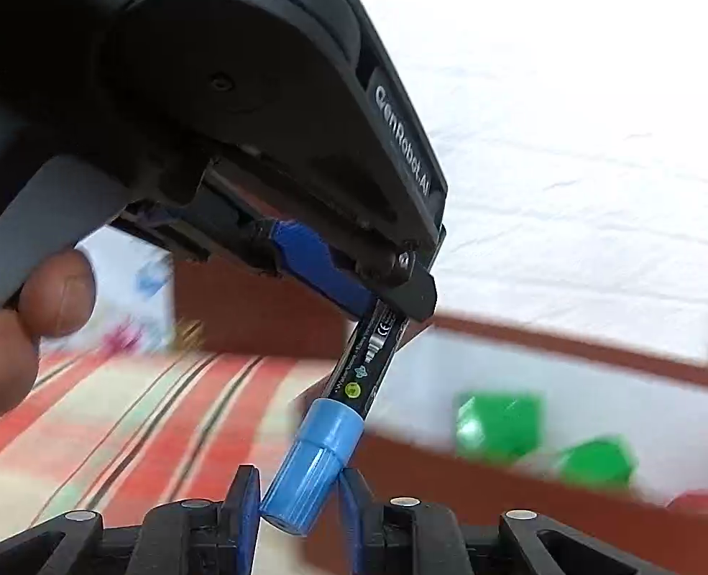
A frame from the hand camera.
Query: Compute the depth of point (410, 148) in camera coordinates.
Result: Around 10.4 centimetres.
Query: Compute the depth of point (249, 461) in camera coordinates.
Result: Around 36.9 centimetres.
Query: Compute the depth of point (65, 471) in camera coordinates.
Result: Around 32.9 centimetres.
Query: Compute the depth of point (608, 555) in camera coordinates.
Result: Around 7.0 centimetres.
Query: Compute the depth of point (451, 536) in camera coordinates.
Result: Around 8.0 centimetres.
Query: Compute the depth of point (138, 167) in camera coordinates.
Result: Around 9.9 centimetres.
